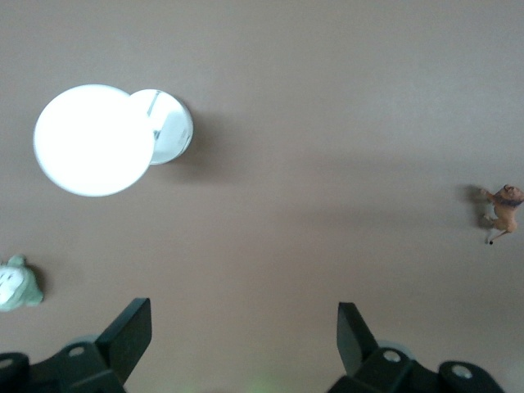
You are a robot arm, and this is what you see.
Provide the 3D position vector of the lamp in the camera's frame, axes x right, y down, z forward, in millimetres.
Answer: (-171, -68, 330)
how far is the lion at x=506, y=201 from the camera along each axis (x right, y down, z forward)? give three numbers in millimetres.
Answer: (408, 2, 530)
